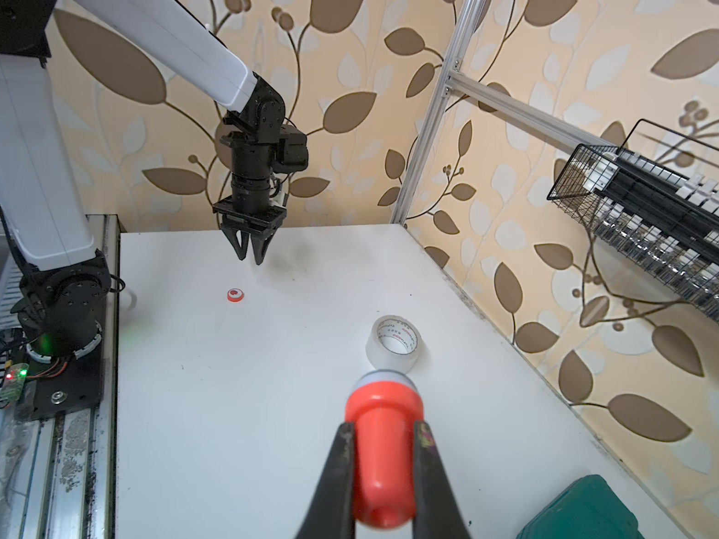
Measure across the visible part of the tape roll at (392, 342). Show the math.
Real span ~ 9.9 cm
Opposite edges: (368, 339), (419, 347)
Span in pixels = sqrt((419 - 368)**2 + (347 - 339)**2) = 52 px
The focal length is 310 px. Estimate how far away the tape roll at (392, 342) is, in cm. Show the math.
Distance from the camera = focal length * real span / span in pixels = 310 * 9.9 / 52 = 59.0 cm
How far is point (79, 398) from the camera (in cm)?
38.1
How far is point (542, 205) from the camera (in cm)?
66.5
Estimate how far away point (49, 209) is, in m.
0.317
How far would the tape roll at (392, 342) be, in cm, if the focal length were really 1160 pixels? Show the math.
Distance from the camera = focal length * real span / span in pixels = 1160 * 9.9 / 52 = 220.8 cm
